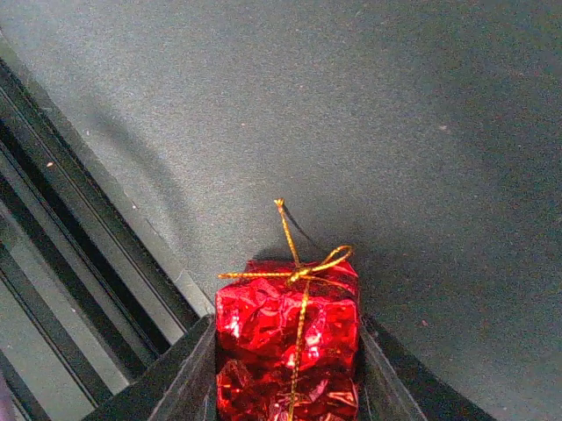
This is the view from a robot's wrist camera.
So how far away from us is the red gift box near (288, 338) in this picture in millimetres? The depth is 79 mm.
camera to the point at (255, 285) distance pls
I need it in millimetres. Its depth is about 86 mm.
If I'm looking through this camera, how far away is the point at (522, 97) in millimetres? That's 93 mm.
I need to know if the point at (538, 49) is closer than 60 mm to the camera. Answer yes or no. no
